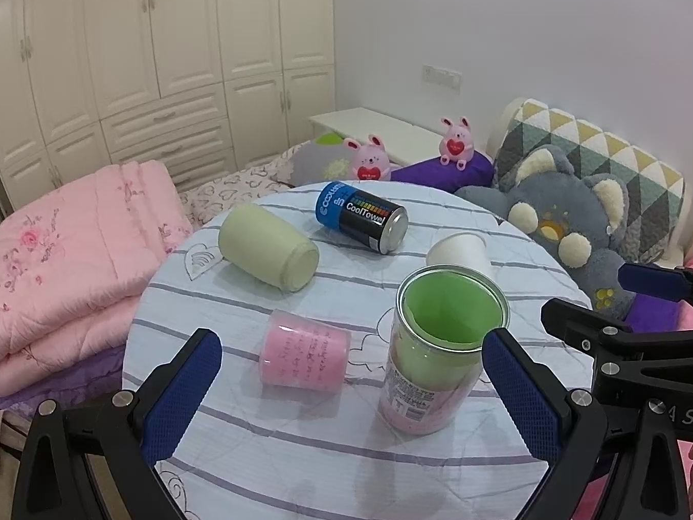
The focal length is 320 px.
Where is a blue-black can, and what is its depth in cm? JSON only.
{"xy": [372, 220], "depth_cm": 37.4}
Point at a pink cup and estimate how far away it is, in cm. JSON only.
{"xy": [304, 352], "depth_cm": 23.0}
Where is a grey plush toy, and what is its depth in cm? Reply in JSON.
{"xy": [576, 218], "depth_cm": 67.7}
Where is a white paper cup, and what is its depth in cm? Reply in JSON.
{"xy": [465, 248], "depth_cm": 30.5}
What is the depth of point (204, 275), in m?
0.363
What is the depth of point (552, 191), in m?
0.737
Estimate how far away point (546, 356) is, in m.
0.261
